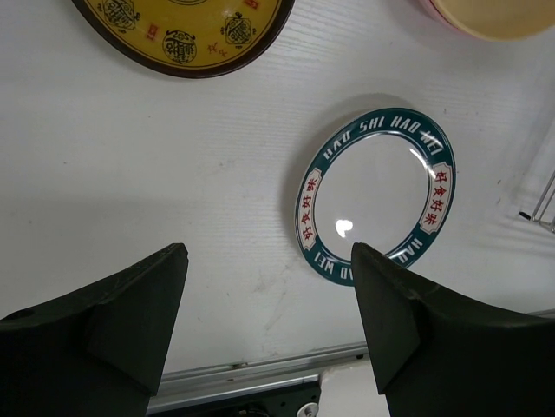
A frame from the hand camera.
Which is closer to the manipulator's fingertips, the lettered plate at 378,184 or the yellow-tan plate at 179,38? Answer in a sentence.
The yellow-tan plate is nearer.
